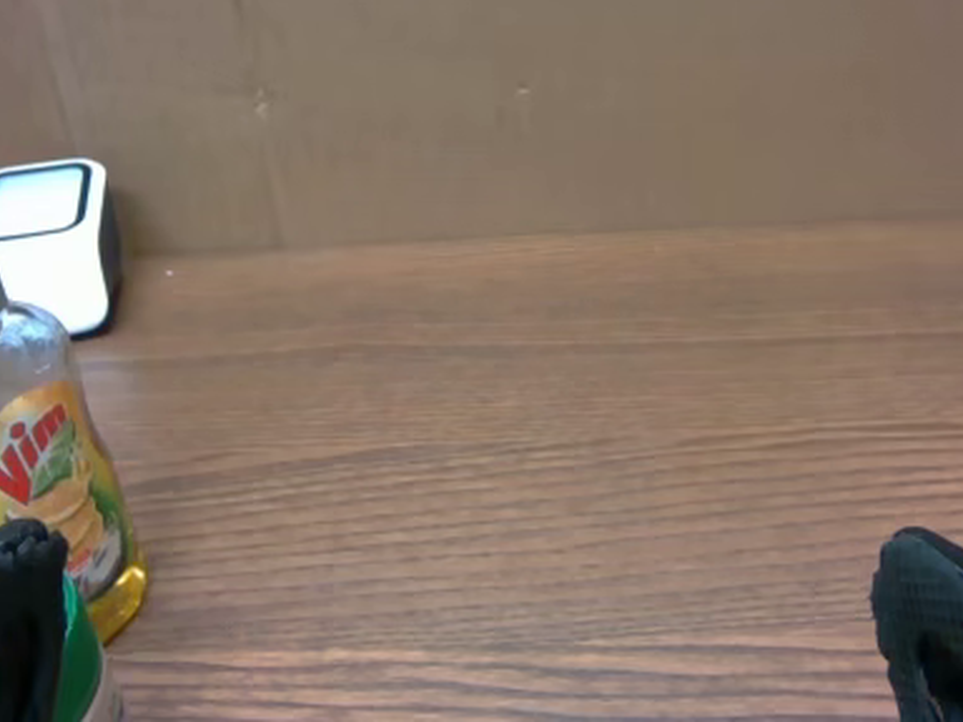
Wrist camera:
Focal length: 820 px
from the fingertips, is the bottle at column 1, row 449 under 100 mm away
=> no
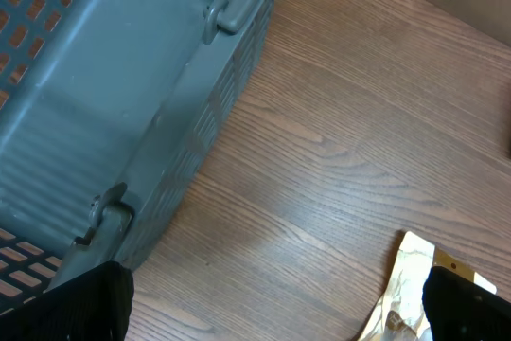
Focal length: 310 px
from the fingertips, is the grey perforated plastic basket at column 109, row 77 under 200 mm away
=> no
